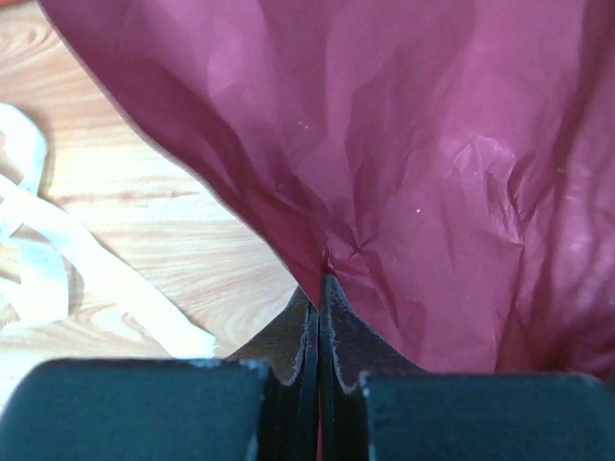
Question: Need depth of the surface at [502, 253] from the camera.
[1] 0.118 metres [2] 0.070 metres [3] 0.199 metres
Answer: 3

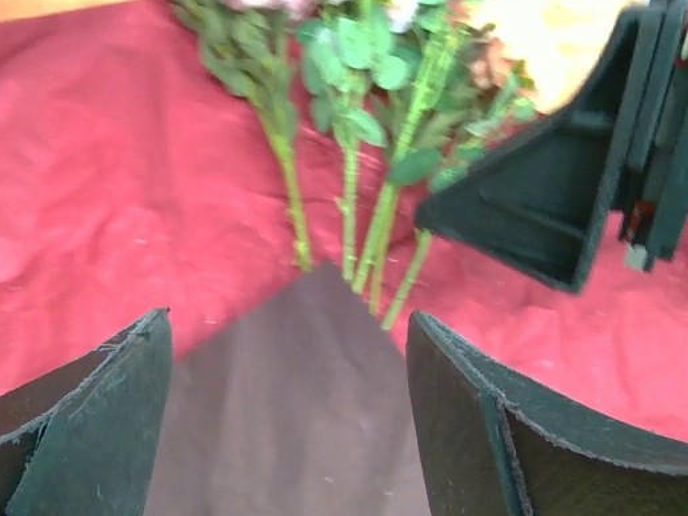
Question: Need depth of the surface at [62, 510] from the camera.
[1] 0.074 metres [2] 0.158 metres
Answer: 1

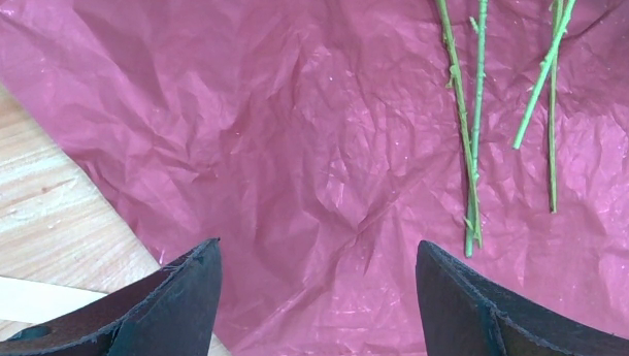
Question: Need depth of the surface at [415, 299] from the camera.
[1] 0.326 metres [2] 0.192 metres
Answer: 1

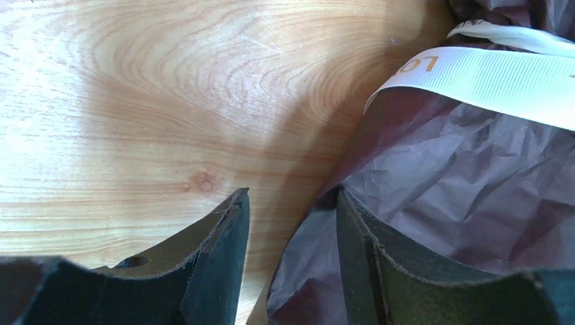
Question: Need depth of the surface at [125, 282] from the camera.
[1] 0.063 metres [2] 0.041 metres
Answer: 2

